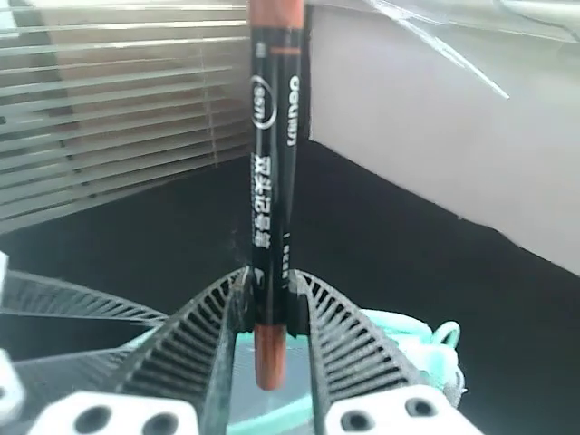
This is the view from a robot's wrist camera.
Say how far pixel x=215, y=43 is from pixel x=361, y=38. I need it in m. 0.227
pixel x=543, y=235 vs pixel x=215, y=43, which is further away pixel x=215, y=43
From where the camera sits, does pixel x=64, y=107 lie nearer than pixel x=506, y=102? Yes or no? No
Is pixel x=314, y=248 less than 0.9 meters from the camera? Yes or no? Yes
